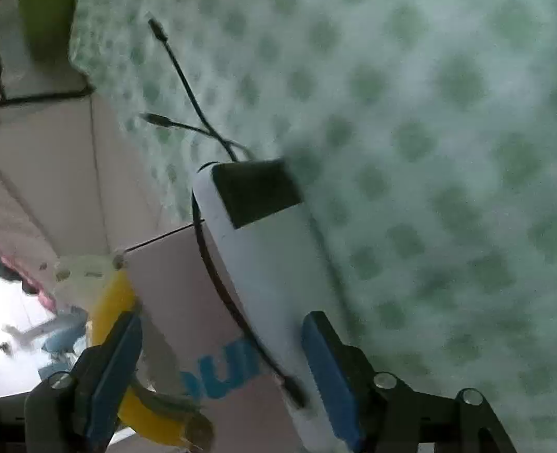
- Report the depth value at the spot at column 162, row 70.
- The depth of the spot at column 162, row 70 is 8.4 inches.
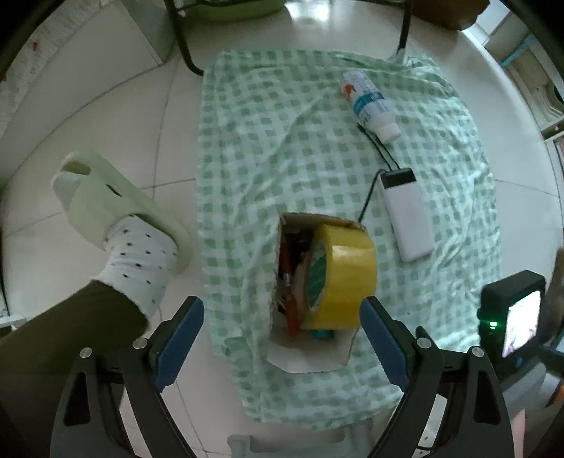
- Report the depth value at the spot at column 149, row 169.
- The depth of the spot at column 149, row 169 is 13.2 inches.
